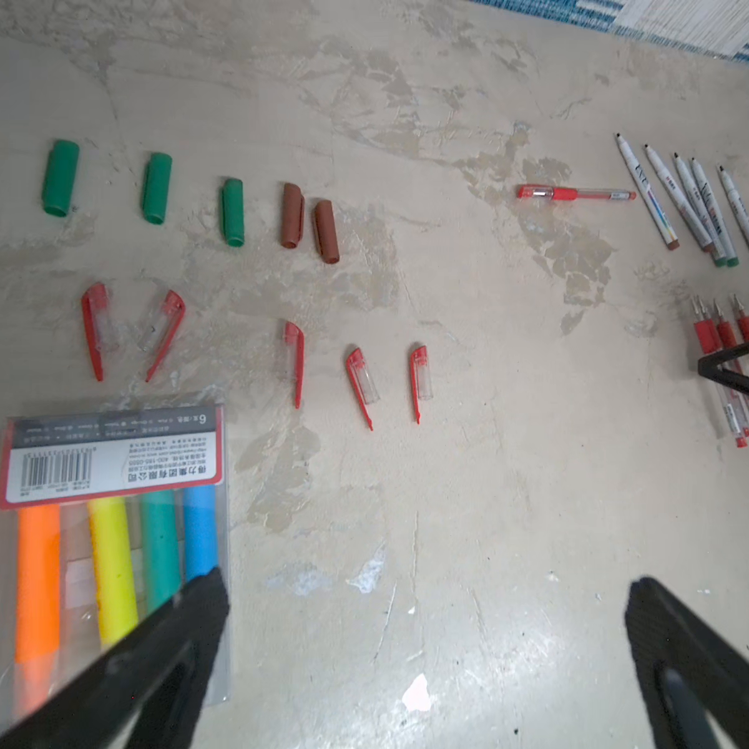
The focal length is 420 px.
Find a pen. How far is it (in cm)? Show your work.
Position in the image: (625, 149)
Edge pixels: (617, 133), (675, 248)
Size in pixels = √((675 − 617)² + (248 − 133)²) = 129 px
Actual size ≈ 13.3 cm
Depth = focal length × actual size / size in pixels = 420 × 13.3 / 129 = 43.3 cm
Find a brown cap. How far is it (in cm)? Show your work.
Position in the image: (326, 225)
Edge pixels: (321, 201), (330, 263)
Size in pixels = √((330 − 321)² + (263 − 201)²) = 63 px
Actual size ≈ 4.4 cm
Depth = focal length × actual size / size in pixels = 420 × 4.4 / 63 = 29.3 cm
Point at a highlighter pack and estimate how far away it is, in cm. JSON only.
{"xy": [109, 523], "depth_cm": 19.9}
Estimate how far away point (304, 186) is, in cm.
30.3
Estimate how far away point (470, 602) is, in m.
0.267
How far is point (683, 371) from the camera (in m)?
0.396
